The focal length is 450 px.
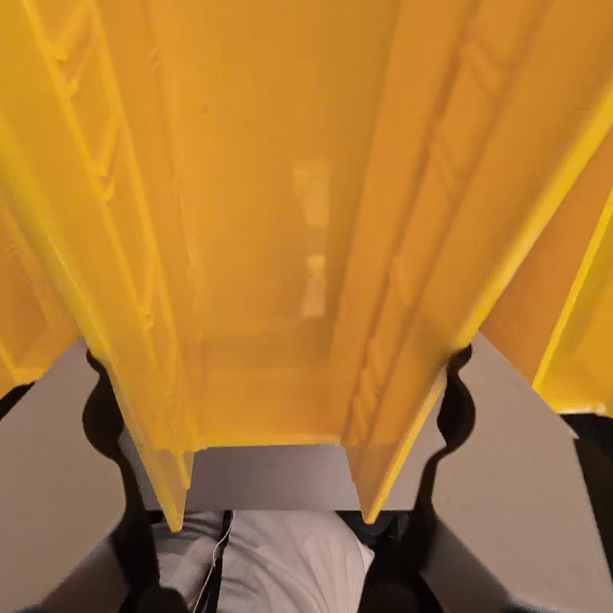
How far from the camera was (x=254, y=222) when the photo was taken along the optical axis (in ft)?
0.697

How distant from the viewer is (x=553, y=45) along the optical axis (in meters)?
0.088

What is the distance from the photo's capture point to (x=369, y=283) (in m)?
0.192

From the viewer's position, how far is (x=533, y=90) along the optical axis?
92 mm

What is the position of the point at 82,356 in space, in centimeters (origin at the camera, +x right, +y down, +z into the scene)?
(-5.6, 1.3, 10.7)

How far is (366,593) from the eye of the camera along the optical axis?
715 mm

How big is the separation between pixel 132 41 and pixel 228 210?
0.079 meters

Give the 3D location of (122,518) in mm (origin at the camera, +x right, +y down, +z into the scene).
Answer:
(-29, 33, 66)

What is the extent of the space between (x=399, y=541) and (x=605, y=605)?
0.767 m

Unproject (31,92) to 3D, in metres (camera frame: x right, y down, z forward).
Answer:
(-0.051, -0.038, 0.084)

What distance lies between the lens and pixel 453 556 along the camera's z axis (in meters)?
0.065

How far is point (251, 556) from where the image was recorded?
1.856ft

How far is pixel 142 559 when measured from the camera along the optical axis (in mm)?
72

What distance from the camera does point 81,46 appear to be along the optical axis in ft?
0.342
